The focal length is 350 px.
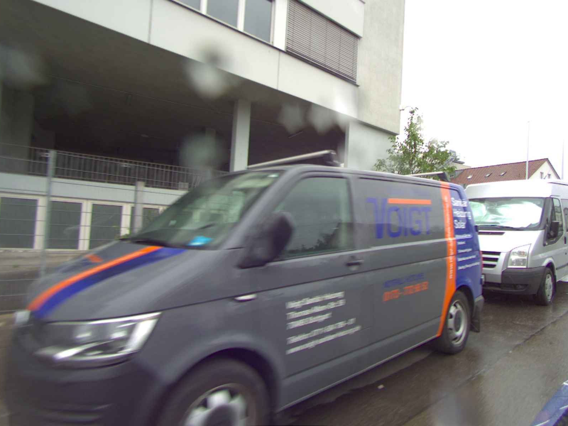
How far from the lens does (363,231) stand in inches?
113

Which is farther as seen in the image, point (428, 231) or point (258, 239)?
point (258, 239)

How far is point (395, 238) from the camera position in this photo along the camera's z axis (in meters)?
3.14

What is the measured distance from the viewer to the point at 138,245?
2448mm

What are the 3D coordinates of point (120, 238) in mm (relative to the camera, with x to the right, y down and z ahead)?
(-1341, 199, 2921)

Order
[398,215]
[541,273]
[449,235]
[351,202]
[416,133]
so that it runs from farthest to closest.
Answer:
1. [416,133]
2. [541,273]
3. [449,235]
4. [398,215]
5. [351,202]

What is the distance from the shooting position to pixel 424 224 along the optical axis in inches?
137

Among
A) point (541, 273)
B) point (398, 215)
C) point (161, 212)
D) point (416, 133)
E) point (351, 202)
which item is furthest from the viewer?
point (416, 133)

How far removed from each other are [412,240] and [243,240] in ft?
5.91

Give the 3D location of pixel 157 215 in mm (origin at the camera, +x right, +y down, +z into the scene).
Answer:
(-1209, 21, 3395)

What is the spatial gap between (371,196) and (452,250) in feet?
4.54

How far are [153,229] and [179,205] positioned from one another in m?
0.39

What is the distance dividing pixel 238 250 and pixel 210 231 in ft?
5.62

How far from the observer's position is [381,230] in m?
3.03

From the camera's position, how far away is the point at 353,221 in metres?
2.80

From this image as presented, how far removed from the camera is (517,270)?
18.5 feet

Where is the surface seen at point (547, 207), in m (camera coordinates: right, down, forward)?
(4.76, -0.09, 6.28)

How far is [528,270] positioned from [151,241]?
5.81m

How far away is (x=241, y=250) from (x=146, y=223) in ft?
3.34

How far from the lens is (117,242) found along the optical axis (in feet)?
8.78

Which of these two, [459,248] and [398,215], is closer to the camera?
[398,215]

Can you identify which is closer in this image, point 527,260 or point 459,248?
point 459,248

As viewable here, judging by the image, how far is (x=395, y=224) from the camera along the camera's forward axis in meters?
3.16
